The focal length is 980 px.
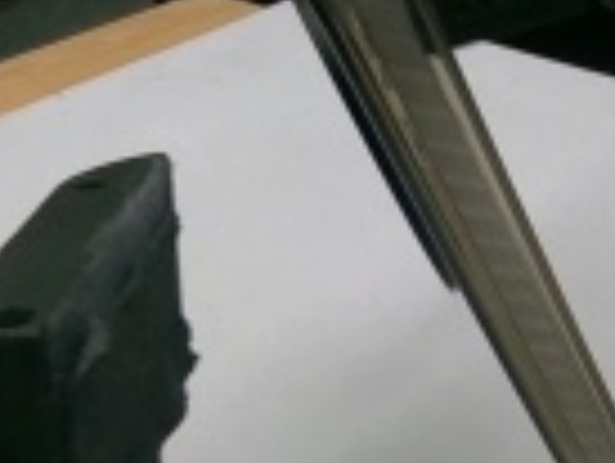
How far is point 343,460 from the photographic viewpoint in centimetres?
29.4

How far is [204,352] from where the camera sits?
339 mm

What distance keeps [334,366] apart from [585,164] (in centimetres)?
18.1

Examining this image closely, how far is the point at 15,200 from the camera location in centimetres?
42.6

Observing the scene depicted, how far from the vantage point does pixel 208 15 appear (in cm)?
65.8

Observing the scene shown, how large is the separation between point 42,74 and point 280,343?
12.19 inches

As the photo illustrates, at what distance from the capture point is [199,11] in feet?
2.180

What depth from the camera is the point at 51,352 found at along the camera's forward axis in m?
0.079

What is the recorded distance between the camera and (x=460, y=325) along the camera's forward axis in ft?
1.139

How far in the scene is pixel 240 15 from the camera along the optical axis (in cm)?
65.9

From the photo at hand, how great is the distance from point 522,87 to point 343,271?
0.630 ft

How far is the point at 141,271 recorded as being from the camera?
0.101 meters

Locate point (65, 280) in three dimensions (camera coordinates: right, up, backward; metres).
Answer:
(-0.021, -0.004, -0.086)

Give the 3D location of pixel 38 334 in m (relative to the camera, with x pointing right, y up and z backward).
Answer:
(-0.021, -0.008, -0.078)

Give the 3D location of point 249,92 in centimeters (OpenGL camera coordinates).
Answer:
(-2.9, 7.2, -51.4)

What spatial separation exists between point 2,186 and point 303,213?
0.438 ft
